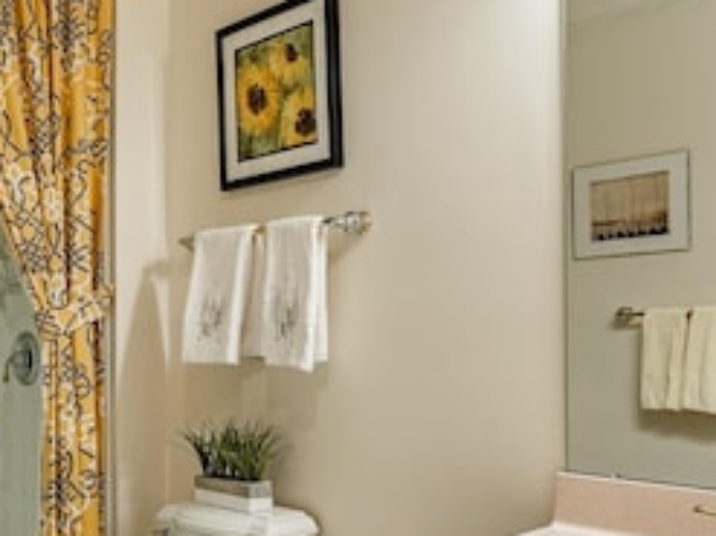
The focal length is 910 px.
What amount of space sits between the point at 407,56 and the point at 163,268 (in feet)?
3.04

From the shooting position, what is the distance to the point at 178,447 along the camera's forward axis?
2449 mm

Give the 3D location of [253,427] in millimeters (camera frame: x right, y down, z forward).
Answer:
(-270, 408, 2259)

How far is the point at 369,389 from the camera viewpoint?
2042 mm

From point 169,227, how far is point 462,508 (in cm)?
117

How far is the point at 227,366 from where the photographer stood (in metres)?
2.35

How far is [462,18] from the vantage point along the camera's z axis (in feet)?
6.32

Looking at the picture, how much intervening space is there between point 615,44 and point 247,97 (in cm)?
96

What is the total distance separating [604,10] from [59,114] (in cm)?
134

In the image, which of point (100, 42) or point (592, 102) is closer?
point (592, 102)

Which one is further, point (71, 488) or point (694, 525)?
point (71, 488)

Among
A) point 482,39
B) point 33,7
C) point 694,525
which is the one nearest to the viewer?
point 694,525

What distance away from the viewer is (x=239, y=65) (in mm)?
2356

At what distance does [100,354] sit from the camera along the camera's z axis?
2351 mm

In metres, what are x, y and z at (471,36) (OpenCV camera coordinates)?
(0.22, -0.46, 1.91)

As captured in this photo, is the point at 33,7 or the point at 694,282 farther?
the point at 33,7

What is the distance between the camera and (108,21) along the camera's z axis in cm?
244

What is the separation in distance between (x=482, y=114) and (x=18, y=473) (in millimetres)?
1687

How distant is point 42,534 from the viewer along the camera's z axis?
2163 mm

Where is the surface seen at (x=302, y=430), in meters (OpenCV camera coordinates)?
(-0.14, 0.40, 2.17)

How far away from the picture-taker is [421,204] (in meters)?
1.96

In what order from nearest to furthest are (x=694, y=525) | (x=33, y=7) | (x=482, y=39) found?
1. (x=694, y=525)
2. (x=482, y=39)
3. (x=33, y=7)

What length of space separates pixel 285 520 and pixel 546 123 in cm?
104
